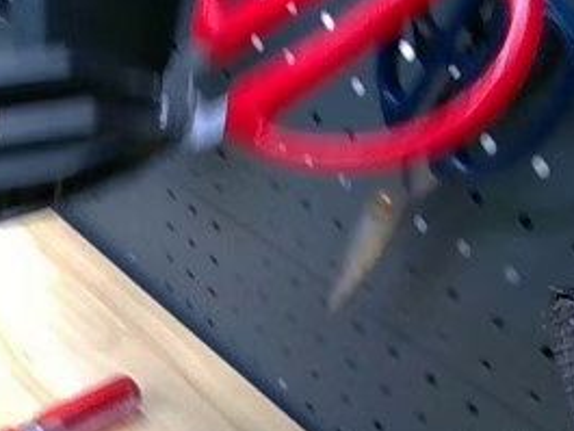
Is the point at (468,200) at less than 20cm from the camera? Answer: no
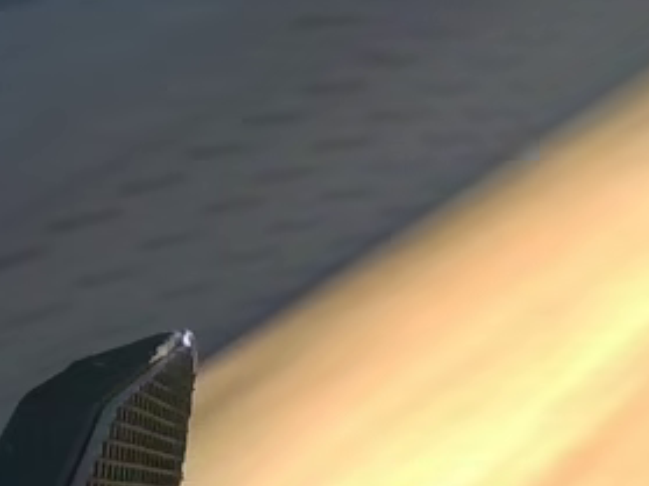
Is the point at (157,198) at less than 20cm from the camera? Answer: no
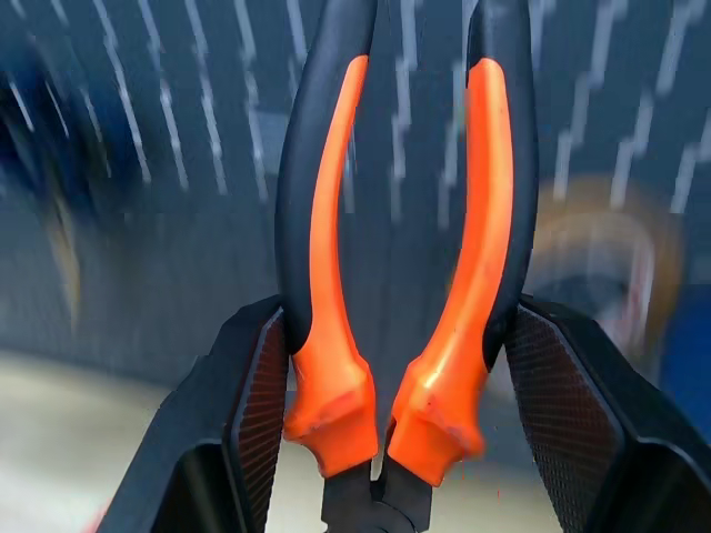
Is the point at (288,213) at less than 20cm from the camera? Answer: yes
